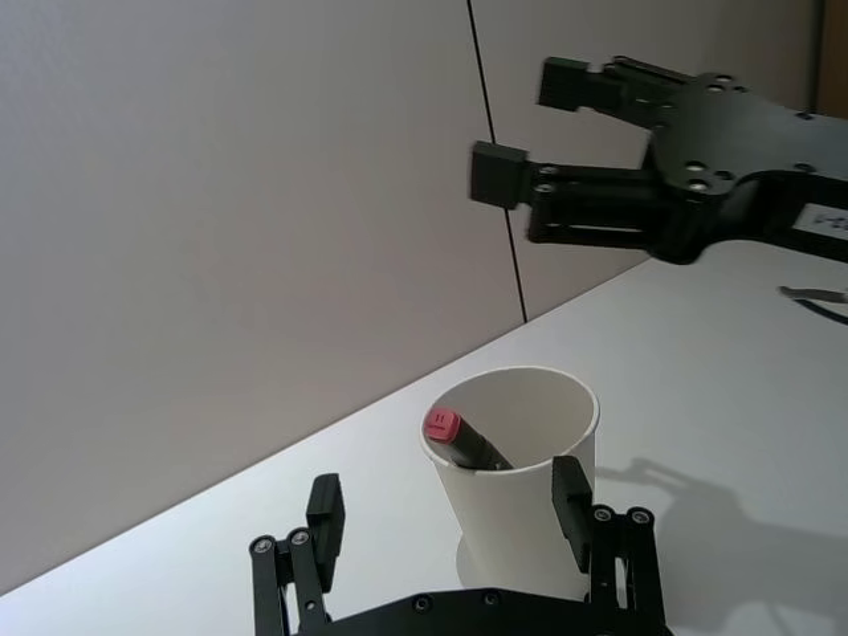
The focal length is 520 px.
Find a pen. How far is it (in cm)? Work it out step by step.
Location: (469, 449)
Opposite edges: (452, 460), (476, 432)
Span in the image = √((476 − 452)² + (460 − 432)²) = 37 px
Physical span ≈ 1.6 cm
Depth = focal length × physical span ÷ span in the image = 520 × 1.6 ÷ 37 = 22.5 cm
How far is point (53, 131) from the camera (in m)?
0.342
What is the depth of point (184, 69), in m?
0.371
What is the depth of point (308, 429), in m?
0.484
